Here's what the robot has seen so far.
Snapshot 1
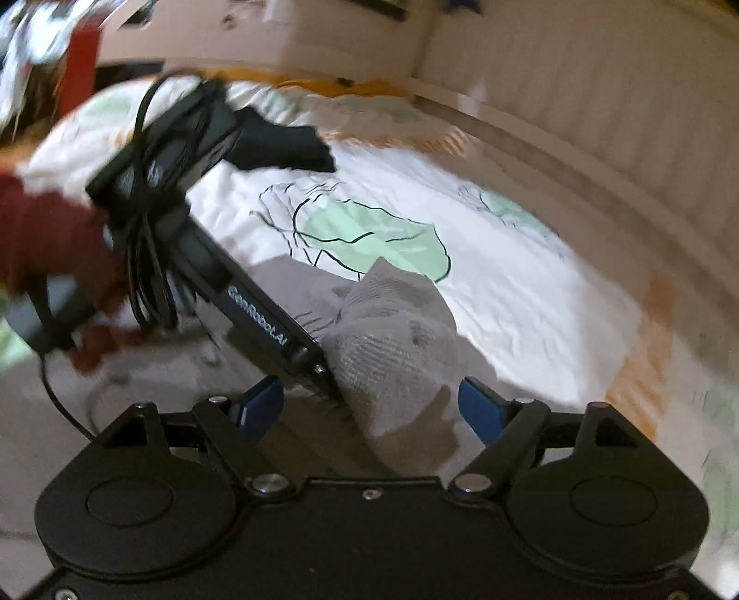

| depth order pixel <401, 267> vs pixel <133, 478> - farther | Pixel <401, 267> |
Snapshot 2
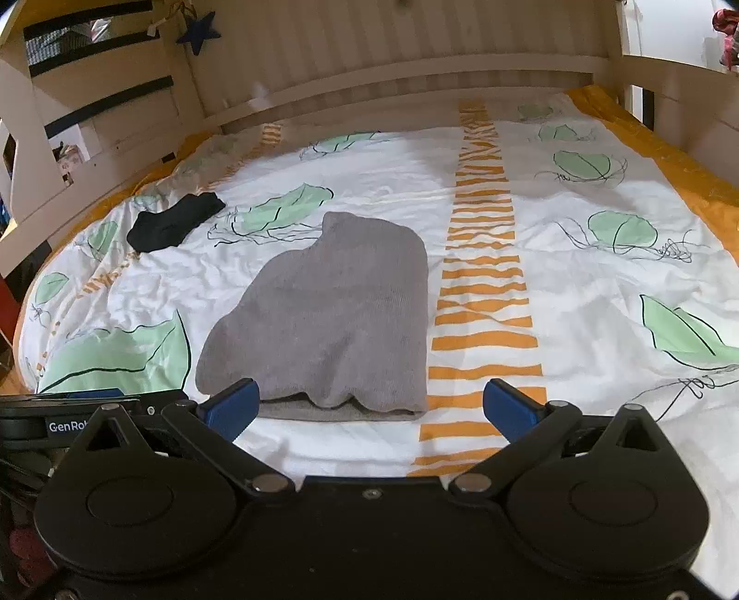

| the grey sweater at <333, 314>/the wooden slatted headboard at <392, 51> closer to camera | The grey sweater |
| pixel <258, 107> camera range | 130.3 centimetres |
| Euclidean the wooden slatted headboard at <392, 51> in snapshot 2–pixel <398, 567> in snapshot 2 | 144.9 centimetres |
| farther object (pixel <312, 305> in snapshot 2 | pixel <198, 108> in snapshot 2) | Pixel <198, 108> in snapshot 2 |
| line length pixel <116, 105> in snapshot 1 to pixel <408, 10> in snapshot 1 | 114.7 centimetres |
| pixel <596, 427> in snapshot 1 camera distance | 7.0 centimetres |
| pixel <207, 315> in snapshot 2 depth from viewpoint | 44.5 centimetres |
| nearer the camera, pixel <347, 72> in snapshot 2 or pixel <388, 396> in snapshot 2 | Pixel <388, 396> in snapshot 2 |
